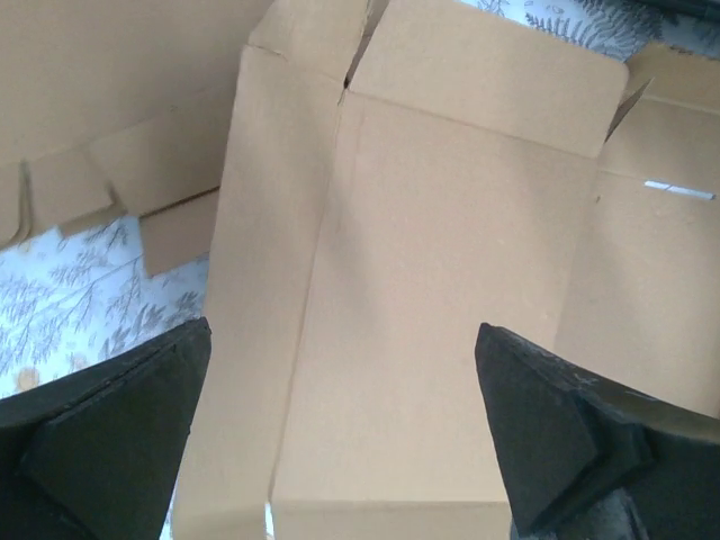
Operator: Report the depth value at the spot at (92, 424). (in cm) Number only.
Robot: 8.3
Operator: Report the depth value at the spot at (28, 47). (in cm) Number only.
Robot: 33.2
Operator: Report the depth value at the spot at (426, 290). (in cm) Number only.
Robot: 29.6
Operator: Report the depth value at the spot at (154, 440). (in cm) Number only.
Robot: 11.0
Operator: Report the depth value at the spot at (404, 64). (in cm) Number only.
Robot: 26.1
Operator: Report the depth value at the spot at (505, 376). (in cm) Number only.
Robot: 12.3
